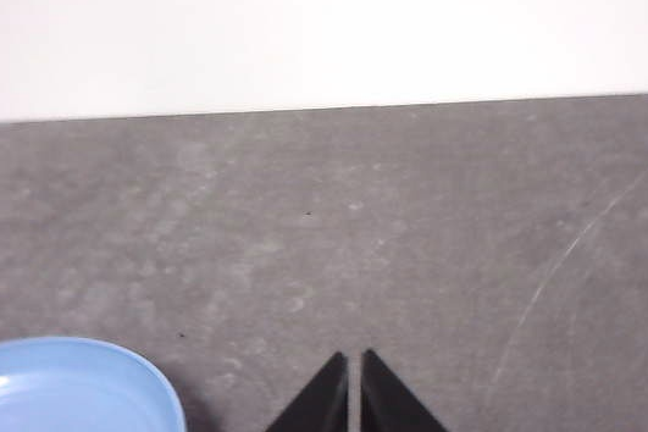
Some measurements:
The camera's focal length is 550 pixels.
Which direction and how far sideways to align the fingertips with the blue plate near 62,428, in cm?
14.7 cm left

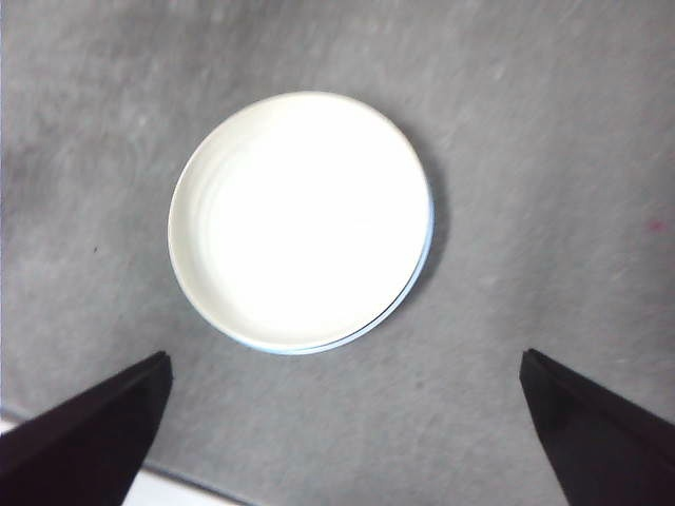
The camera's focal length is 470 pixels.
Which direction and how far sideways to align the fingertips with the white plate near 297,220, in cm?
4.0 cm left

